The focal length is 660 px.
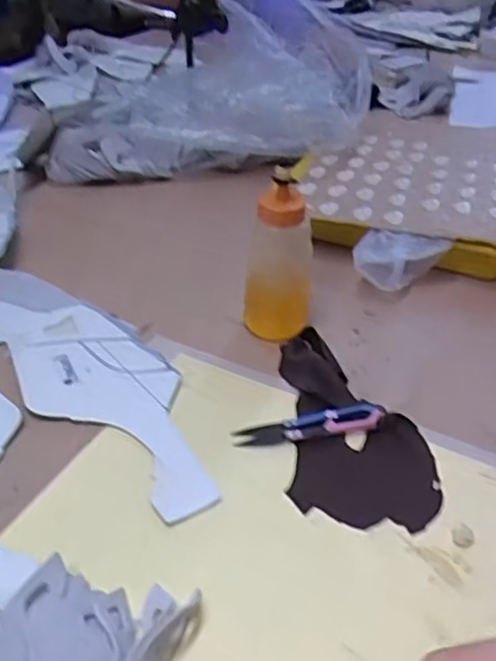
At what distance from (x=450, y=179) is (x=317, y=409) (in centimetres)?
32.7

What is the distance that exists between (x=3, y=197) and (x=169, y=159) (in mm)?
183

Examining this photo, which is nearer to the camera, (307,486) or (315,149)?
(307,486)

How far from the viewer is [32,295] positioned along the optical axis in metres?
0.529

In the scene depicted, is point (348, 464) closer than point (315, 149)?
Yes

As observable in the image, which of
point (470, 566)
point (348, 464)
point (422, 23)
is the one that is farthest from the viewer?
point (422, 23)

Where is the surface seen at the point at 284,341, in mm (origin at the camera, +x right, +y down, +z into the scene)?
(29, 8, 511)

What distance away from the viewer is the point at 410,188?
0.640 m

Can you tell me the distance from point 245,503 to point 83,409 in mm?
129

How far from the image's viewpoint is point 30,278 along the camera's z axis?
0.537 m

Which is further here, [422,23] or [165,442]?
[422,23]

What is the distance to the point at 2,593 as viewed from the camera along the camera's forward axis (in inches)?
13.24

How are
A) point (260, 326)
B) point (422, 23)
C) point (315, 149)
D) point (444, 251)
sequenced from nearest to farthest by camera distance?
point (260, 326), point (444, 251), point (315, 149), point (422, 23)

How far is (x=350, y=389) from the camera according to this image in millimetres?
463

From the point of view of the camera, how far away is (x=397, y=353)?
19.92 inches

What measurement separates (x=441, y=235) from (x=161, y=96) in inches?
14.50

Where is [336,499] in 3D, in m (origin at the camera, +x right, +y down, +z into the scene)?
(0.052, 0.099, 0.387)

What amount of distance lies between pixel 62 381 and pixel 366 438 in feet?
0.698

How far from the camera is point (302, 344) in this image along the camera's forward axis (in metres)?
0.482

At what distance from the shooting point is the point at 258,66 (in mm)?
721

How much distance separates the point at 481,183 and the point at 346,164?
0.136 metres

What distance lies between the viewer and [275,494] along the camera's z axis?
0.391 meters

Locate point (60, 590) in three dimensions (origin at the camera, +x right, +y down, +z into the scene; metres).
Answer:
(-0.092, 0.127, 0.326)
